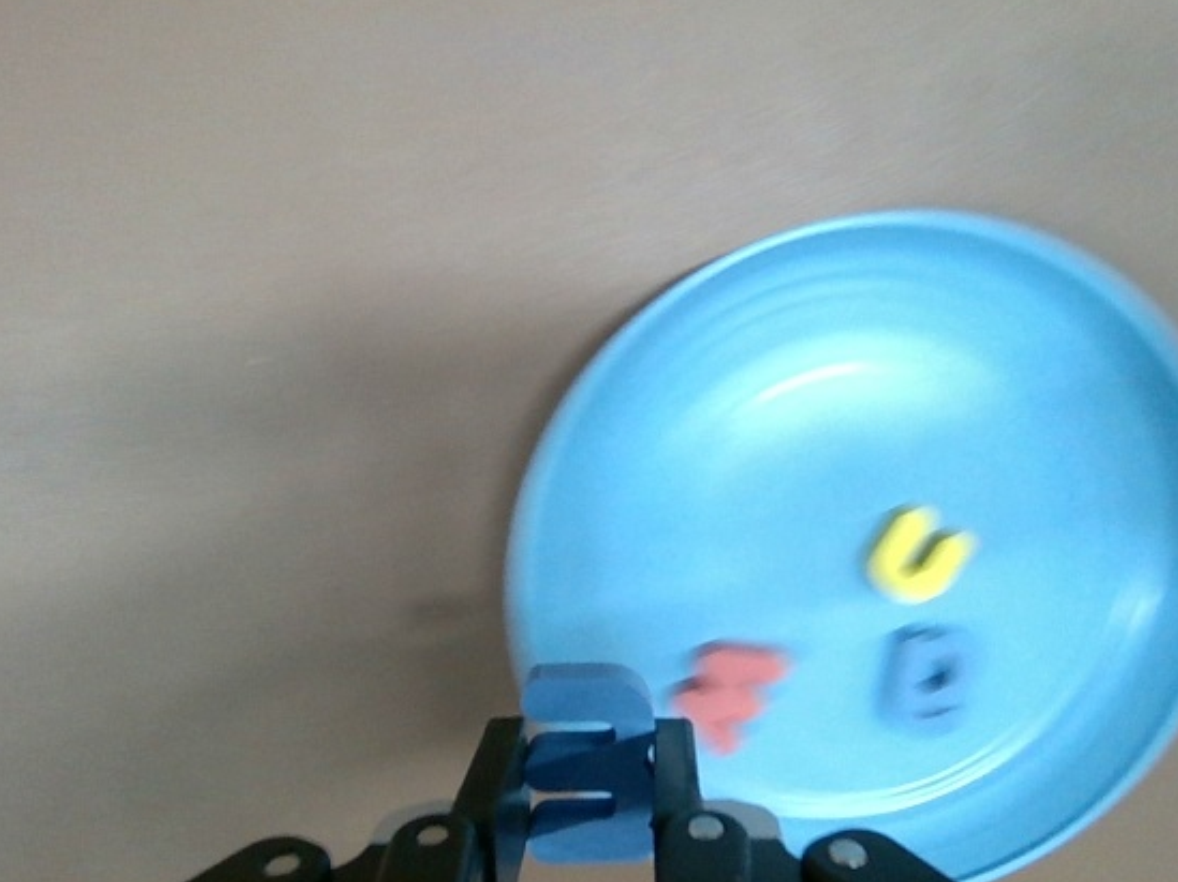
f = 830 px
(1) the yellow letter at (917,559) broader than 6cm
Write 1 for yes and 0 for no.
Solution: 0
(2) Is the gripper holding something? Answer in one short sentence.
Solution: Yes, the gripper is holding a blue piece.
(3) Please tell me the depth of the yellow letter at (917,559) as seen from the camera. In cm, please. Just the number.
Solution: 24
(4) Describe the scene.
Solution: A black gripper holds a blue letter-shaped piece near the edge of a round, light blue plate. On the plate are a yellow U, a red letter-shaped piece and a blue letter-shaped piece. The plate sits on a plain grayish-brown surface.
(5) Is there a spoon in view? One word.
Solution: No
(6) If I'm looking through this camera, how far away is the dark blue letter at (925,672) (cm)? Just the number.
Solution: 25
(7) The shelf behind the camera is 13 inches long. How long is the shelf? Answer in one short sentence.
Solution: The shelf is 13 inches long.
